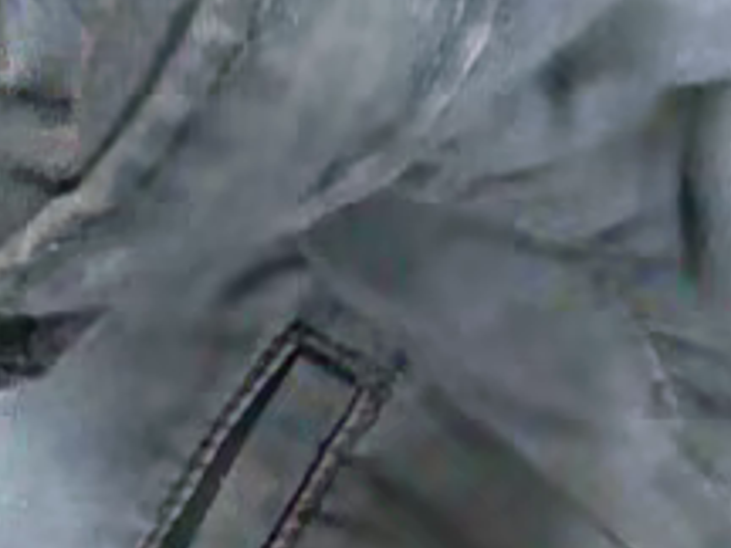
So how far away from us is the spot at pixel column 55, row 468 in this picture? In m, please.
0.132 m
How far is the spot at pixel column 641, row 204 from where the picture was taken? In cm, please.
13.3 cm
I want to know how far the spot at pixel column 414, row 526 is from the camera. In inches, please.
5.9 in
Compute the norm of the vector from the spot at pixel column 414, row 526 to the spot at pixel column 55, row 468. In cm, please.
4.9 cm
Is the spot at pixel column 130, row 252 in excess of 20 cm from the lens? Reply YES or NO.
NO
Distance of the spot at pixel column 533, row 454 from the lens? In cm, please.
15.0 cm
